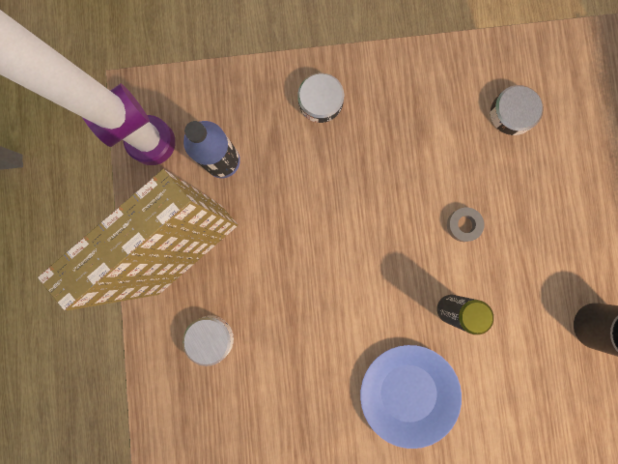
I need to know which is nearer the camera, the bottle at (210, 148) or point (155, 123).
The bottle at (210, 148) and point (155, 123) differ in depth, and the closer of them is the bottle at (210, 148).
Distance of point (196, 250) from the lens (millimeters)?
Along the camera's viewing axis, point (196, 250) is 739 millimeters out.
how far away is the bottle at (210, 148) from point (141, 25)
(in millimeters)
Between point (141, 25) and the bottle at (210, 148), the distance is 1414 millimeters.
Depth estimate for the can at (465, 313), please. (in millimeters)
The picture puts the can at (465, 313) at a depth of 659 millimeters.
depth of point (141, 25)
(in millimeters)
The picture puts point (141, 25) at a depth of 1778 millimeters.
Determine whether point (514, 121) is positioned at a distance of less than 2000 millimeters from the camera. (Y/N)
Y.
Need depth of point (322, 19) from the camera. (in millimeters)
Point (322, 19) appears at a camera distance of 1759 millimeters.
